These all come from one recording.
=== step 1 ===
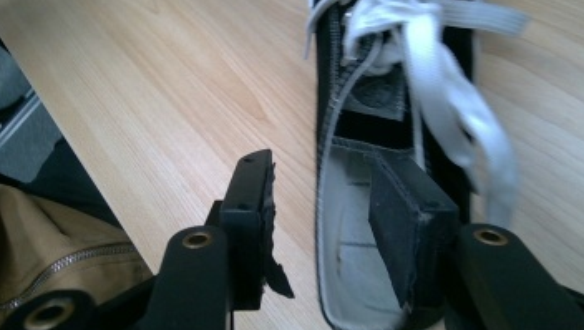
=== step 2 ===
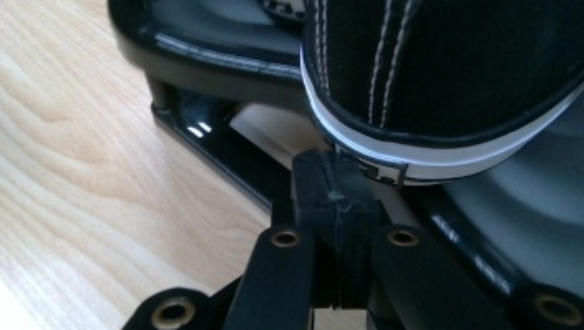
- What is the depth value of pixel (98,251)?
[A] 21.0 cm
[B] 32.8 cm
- A
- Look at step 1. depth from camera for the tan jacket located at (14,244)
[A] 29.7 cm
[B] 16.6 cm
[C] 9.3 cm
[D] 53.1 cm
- A
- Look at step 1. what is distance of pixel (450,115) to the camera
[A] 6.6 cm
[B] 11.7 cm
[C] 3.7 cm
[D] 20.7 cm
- B
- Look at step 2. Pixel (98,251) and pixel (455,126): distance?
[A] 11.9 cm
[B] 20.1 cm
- B
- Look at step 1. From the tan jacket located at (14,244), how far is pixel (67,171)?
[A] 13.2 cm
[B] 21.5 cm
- A
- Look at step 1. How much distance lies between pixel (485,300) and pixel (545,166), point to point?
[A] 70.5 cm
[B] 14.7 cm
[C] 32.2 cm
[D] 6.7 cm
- B
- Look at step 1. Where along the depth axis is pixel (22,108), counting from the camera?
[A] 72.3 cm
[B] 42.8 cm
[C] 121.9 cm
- C
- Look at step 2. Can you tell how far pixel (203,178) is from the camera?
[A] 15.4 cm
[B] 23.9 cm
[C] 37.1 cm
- B
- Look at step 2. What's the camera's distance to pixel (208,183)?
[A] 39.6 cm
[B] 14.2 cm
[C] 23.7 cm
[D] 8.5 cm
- C
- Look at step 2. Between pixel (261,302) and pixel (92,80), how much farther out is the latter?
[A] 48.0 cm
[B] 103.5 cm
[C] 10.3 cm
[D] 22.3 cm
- D
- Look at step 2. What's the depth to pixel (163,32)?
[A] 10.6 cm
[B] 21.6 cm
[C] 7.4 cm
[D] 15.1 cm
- D
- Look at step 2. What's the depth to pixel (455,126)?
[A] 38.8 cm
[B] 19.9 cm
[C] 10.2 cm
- C
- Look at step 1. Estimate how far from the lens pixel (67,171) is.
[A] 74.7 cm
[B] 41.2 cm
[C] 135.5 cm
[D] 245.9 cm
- B
